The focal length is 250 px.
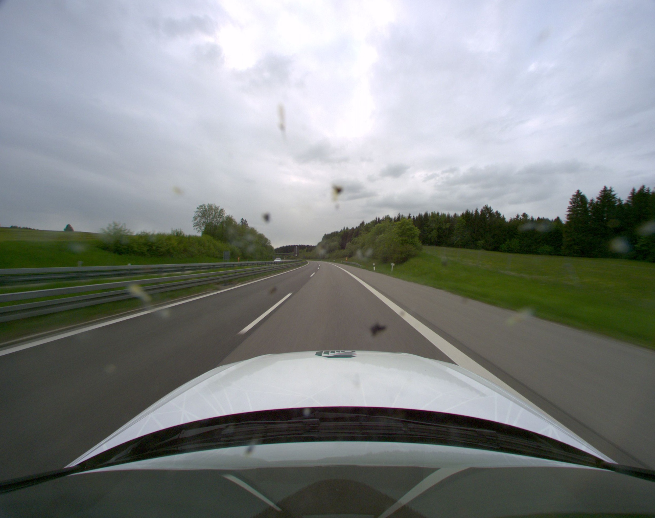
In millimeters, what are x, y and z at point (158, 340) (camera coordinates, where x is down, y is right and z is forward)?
(1588, -3367, 4740)

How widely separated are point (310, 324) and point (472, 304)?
17.7 ft

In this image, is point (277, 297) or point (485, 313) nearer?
point (485, 313)

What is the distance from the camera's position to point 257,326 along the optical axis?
5.66 meters

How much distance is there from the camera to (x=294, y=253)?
65.4 m

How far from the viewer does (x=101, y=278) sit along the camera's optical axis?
992cm

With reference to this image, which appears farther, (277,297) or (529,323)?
(277,297)

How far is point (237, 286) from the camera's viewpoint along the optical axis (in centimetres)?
1515

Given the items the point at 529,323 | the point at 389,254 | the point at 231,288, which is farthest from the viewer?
the point at 389,254

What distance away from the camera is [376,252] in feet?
200

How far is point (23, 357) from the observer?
13.3ft

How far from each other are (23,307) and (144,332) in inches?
97.1

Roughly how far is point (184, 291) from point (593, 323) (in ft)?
43.3

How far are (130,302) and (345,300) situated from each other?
7.05m

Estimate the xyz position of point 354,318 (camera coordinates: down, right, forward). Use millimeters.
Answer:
(1527, 568, 6231)

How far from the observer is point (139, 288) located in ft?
27.3

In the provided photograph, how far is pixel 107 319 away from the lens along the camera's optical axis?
673cm

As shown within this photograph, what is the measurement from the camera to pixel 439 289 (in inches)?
466

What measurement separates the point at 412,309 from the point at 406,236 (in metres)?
31.7

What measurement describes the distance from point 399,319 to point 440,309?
1925 mm

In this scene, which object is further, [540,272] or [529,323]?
[540,272]

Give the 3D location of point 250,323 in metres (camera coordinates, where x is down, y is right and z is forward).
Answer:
(1.58, -1.99, 5.97)

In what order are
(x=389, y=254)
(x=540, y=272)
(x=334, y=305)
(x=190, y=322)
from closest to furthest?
(x=190, y=322)
(x=334, y=305)
(x=540, y=272)
(x=389, y=254)
